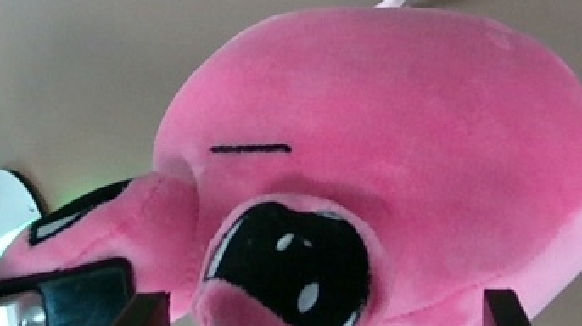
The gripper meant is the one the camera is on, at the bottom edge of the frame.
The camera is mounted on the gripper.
Give me the fingertip distance to the pink toy seen at (367, 167). In millimeters, please. Answer in JSON. -> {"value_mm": 42}
